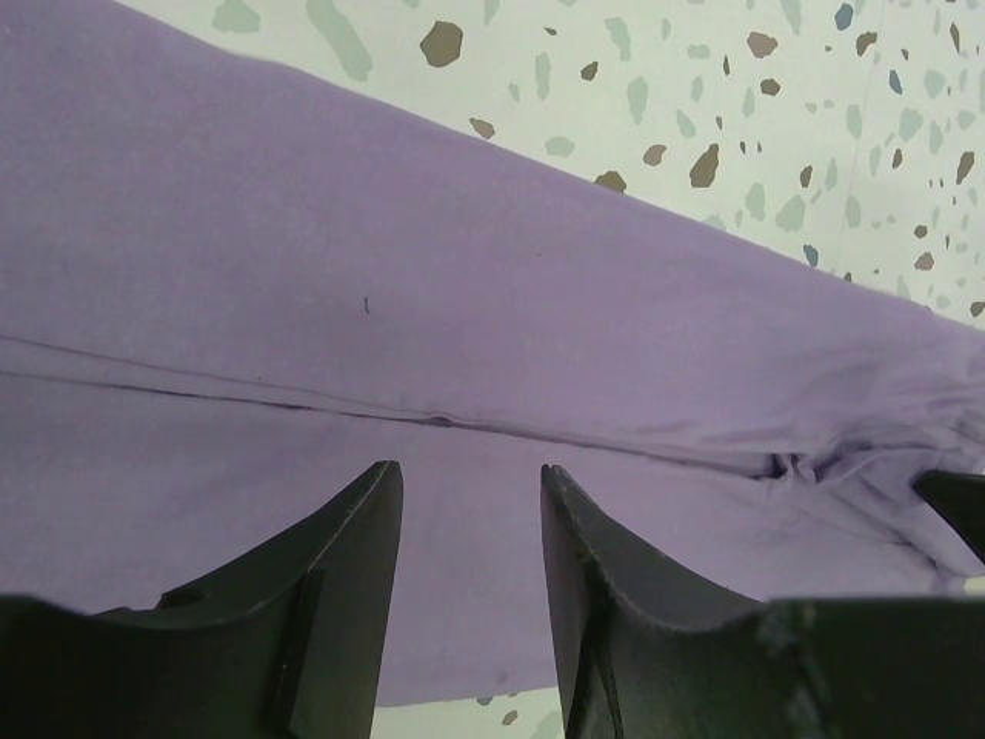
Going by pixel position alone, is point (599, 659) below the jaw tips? yes
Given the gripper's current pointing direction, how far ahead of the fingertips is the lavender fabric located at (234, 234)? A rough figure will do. 9 centimetres
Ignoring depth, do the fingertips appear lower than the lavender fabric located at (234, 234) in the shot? yes
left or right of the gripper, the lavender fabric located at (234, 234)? left
